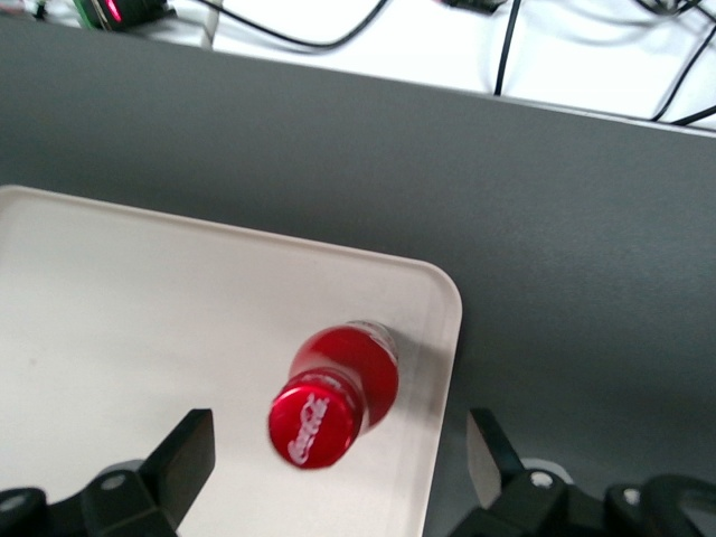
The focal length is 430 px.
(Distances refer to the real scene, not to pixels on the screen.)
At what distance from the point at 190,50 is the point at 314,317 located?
23.6 cm

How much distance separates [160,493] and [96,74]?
0.360 metres

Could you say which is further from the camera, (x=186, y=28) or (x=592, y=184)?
(x=186, y=28)

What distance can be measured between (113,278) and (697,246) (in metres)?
0.433

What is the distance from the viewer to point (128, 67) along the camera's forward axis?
34.4 centimetres

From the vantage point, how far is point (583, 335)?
0.305 m

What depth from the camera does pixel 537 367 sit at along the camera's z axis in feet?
0.999

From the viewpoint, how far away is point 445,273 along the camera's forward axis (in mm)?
310

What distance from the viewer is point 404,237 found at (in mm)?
318

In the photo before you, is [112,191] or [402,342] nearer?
[402,342]

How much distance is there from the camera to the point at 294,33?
0.351 m

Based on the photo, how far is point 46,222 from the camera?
1.103 ft

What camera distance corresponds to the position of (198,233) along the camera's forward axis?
32.8cm

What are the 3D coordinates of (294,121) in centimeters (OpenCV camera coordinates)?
(-5.3, -11.4, 33.2)

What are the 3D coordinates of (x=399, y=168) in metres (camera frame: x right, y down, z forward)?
(0.027, -0.075, 0.324)

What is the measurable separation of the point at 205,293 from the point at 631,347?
1.021 feet

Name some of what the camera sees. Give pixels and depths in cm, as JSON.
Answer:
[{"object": "coke bottle", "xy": [336, 392], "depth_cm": 13.0}]
